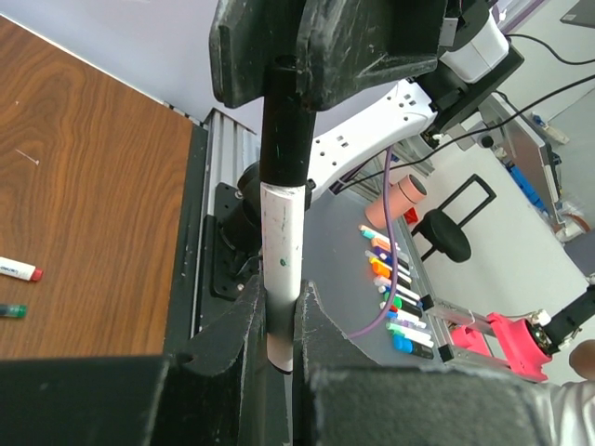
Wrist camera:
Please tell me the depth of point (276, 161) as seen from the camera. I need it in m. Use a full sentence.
The estimated depth of point (276, 161) from the camera is 0.091 m.
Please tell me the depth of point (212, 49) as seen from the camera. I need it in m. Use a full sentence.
The estimated depth of point (212, 49) from the camera is 0.065 m.
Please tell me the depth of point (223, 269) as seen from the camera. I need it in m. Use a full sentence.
The estimated depth of point (223, 269) from the camera is 0.463 m.
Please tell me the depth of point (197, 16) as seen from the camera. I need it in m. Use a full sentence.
The estimated depth of point (197, 16) from the camera is 0.559 m.
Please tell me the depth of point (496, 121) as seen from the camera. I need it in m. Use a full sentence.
The estimated depth of point (496, 121) from the camera is 0.689 m.
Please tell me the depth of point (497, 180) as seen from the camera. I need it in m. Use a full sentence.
The estimated depth of point (497, 180) from the camera is 2.352 m.
